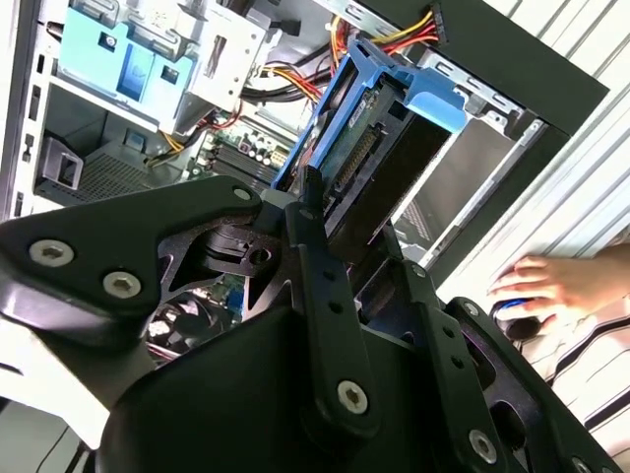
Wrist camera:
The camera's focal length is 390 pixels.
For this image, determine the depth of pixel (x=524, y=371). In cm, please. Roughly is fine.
10 centimetres

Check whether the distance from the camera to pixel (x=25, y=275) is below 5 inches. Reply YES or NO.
YES

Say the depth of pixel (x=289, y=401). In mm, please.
68 millimetres

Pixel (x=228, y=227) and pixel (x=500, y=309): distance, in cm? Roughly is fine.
52 centimetres

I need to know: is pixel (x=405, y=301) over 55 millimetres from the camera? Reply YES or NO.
YES

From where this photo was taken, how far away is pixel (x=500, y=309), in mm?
526 millimetres

